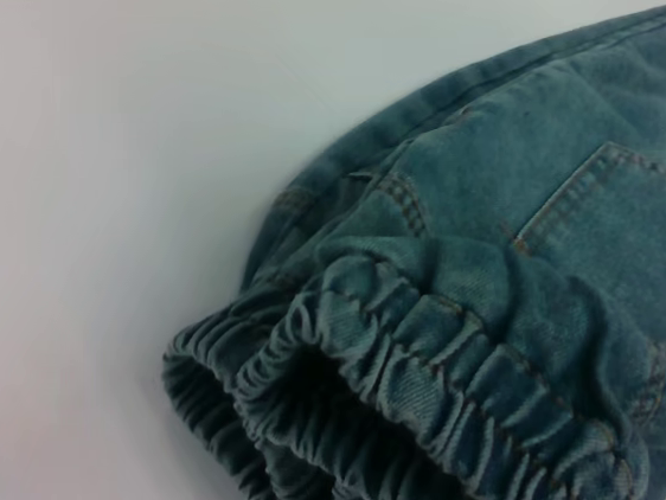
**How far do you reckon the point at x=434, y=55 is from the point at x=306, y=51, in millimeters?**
approx 72 mm

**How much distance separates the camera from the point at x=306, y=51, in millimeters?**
350 mm from the camera.

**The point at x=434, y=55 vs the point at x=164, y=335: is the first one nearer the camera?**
no

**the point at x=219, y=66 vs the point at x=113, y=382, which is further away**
The point at x=219, y=66 sits farther back.

